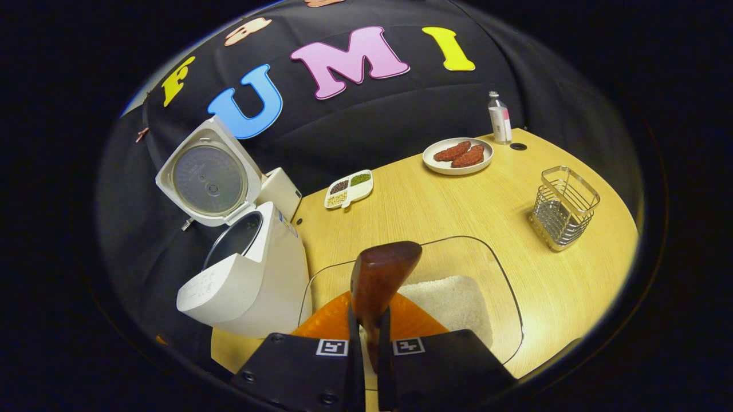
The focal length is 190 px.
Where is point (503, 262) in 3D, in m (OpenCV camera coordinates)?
(0.201, 0.087, 0.206)

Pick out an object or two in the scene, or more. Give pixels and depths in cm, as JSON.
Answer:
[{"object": "rice tray", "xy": [509, 297], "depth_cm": 16.0}, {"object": "wooden spoon", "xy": [378, 280], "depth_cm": 8.0}]

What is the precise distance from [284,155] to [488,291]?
75.0 centimetres

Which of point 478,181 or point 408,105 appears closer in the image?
point 478,181

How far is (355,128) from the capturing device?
0.605 m

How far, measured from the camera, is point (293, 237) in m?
0.346

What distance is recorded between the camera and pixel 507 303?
0.156m

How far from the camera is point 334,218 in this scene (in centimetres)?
48.5

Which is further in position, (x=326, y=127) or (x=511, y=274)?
(x=326, y=127)

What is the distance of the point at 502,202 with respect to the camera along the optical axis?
0.956 ft

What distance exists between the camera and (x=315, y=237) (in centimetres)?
45.4

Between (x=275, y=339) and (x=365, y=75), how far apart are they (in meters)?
0.735

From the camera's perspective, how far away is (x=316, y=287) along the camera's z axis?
0.316 m

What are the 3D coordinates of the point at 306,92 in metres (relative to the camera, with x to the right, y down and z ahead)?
(-0.213, -0.469, 0.494)

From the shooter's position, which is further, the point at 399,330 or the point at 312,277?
the point at 312,277

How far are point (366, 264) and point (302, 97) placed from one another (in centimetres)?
67.9

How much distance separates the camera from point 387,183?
1.703 feet

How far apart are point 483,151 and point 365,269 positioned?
52.5 cm
